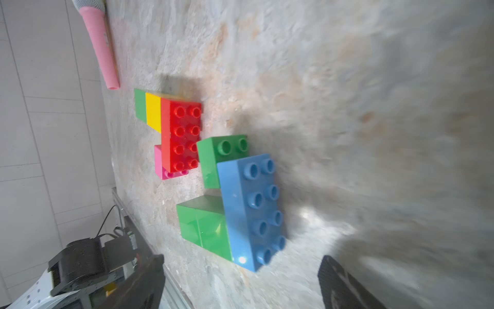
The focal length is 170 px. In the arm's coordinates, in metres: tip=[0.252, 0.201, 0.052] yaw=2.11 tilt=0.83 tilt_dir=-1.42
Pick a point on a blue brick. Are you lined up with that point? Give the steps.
Blue brick: at (248, 208)
Spot straight below the gripper: (249, 256)
Error right in the picture: about -0.002 m
Error up in the picture: about 0.026 m
Picture right, in the arm's axes = (cos(yaw), sin(yaw)) = (cos(2.11), sin(2.11)) = (-0.513, 0.858)
Picture up, in the arm's axes = (-sin(yaw), cos(yaw)) = (-0.858, -0.513)
Move = error right * picture right + error up * picture up = -0.002 * (-0.513, 0.858) + 0.026 * (-0.858, -0.513) = (-0.021, -0.015) m
New position = tip + move = (0.252, 0.201) + (-0.021, -0.015) = (0.231, 0.186) m
Length of the move = sqrt((-0.021)^2 + (-0.015)^2) = 0.026 m
Lined up (within 0.02 m)? 0.026 >= 0.02, so no
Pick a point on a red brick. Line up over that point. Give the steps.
Red brick: at (184, 133)
Spot straight below the gripper: (249, 256)
Error right in the picture: about -0.095 m
Error up in the picture: about 0.063 m
Picture right, in the arm's axes = (cos(yaw), sin(yaw)) = (cos(2.11), sin(2.11)) = (-0.513, 0.858)
Picture up, in the arm's axes = (-sin(yaw), cos(yaw)) = (-0.858, -0.513)
Move = error right * picture right + error up * picture up = -0.095 * (-0.513, 0.858) + 0.063 * (-0.858, -0.513) = (-0.005, -0.114) m
New position = tip + move = (0.252, 0.201) + (-0.005, -0.114) = (0.247, 0.087) m
Length of the move = sqrt((-0.005)^2 + (-0.114)^2) = 0.114 m
Lined up to begin with (within 0.02 m)? 0.114 >= 0.02, so no
